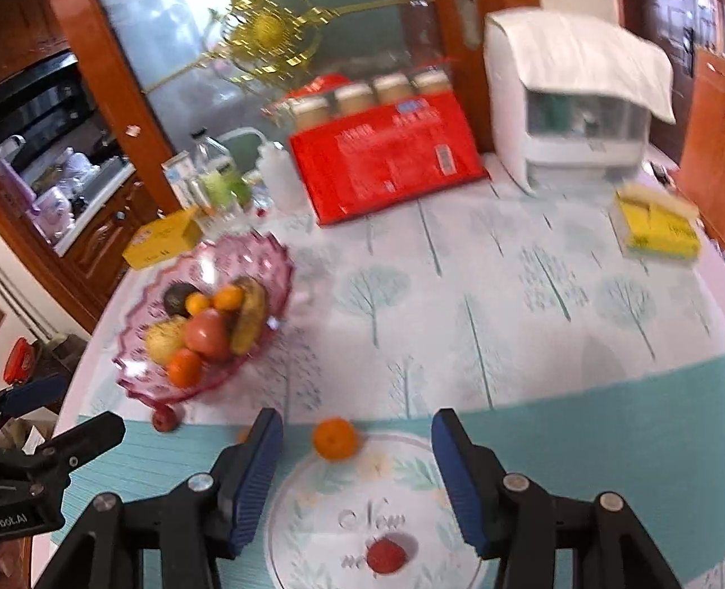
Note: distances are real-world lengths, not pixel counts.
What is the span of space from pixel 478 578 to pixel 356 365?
0.247 meters

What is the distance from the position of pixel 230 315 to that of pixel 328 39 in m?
0.516

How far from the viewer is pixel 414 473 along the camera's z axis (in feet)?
0.896

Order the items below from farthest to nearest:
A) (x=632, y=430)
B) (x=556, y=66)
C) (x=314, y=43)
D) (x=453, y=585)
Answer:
(x=314, y=43) > (x=556, y=66) > (x=632, y=430) > (x=453, y=585)

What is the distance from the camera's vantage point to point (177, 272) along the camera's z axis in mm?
478

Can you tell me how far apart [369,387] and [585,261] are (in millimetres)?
325

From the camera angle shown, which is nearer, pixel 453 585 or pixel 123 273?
pixel 453 585

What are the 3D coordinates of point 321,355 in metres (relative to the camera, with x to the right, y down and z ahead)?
(-0.046, 0.068, 0.383)

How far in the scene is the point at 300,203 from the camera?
62.0cm

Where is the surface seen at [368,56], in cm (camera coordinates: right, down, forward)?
(1.3, -45.0, 53.5)

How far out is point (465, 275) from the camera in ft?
1.362

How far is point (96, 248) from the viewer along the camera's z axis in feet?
3.942

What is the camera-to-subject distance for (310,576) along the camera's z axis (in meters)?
0.222

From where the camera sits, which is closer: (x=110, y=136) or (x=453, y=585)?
(x=453, y=585)

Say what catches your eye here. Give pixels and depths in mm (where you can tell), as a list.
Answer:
- small red fruit [387, 556]: 205 mm
- yellow-green pack [656, 226]
- pink glass bowl [266, 260]

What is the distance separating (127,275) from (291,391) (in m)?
0.555

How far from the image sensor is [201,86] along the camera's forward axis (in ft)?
1.841

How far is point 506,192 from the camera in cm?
51.6
